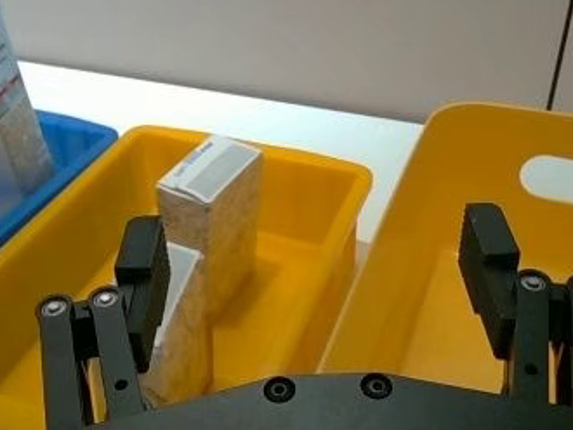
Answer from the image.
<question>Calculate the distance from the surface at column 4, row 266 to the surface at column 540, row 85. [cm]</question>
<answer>44.3</answer>
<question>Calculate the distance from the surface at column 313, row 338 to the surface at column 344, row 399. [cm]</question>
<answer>26.6</answer>
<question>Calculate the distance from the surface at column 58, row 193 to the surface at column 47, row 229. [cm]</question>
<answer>3.3</answer>
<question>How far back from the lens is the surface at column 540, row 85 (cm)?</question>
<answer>57.4</answer>
